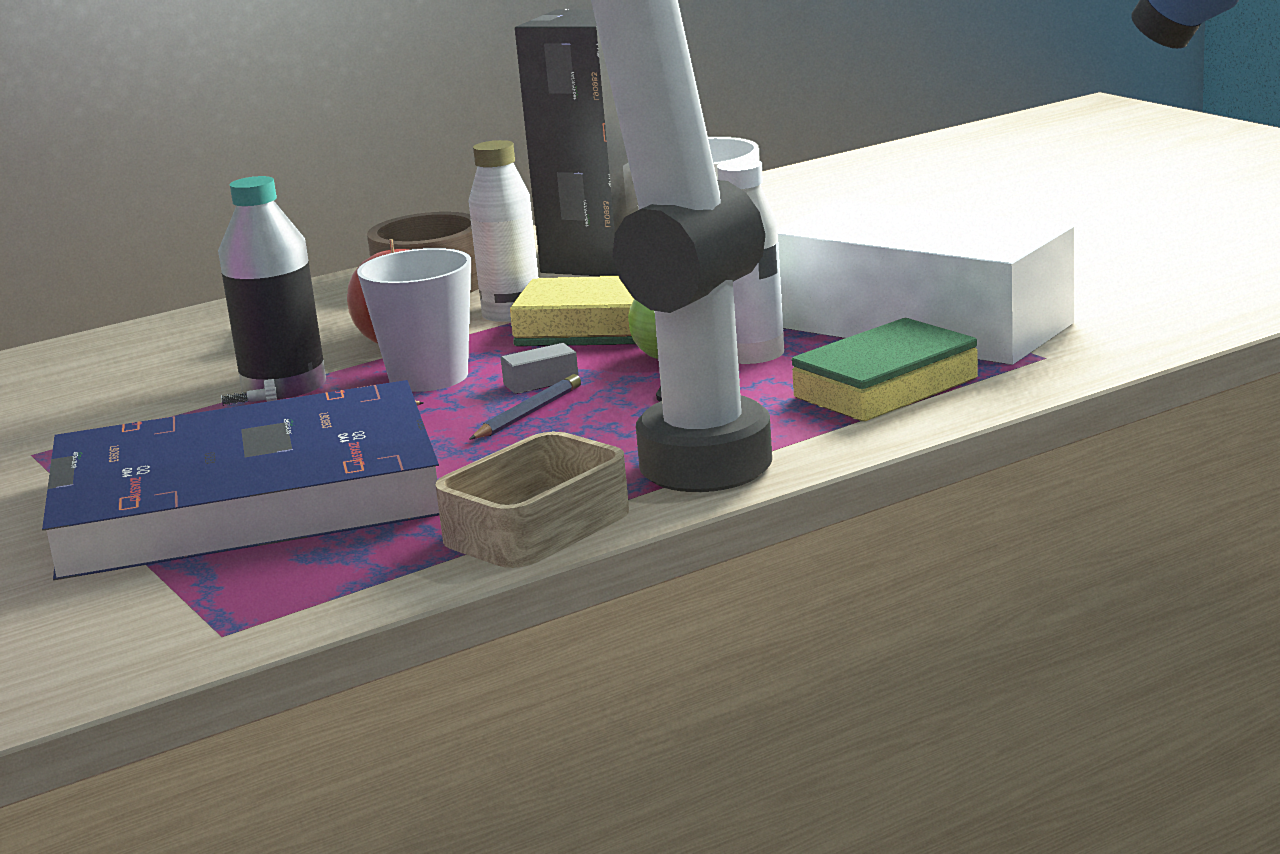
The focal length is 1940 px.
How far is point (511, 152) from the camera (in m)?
1.440
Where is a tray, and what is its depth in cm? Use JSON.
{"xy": [537, 516], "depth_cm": 106.6}
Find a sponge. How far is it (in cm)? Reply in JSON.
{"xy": [572, 312], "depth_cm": 139.7}
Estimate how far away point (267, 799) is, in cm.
248.0
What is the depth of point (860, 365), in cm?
123.9
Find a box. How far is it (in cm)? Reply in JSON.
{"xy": [572, 144], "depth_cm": 152.5}
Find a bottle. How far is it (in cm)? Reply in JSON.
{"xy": [500, 229], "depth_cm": 144.4}
